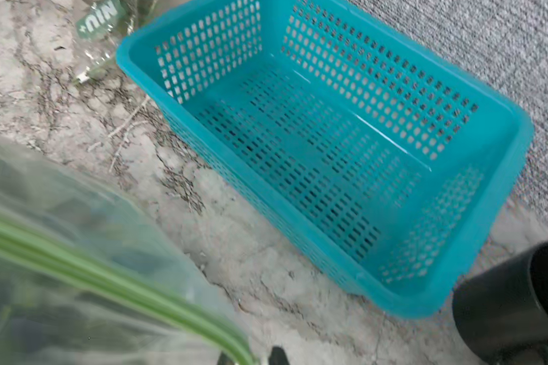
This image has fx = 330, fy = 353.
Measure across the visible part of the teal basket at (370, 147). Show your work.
Actual size ≈ 36.4 cm
Edge pixels: (149, 24), (487, 232)
Apparent size = √((487 - 149)² + (232 - 24)²) = 397 px
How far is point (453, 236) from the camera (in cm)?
26.5
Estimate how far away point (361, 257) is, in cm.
35.6
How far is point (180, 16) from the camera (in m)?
0.369
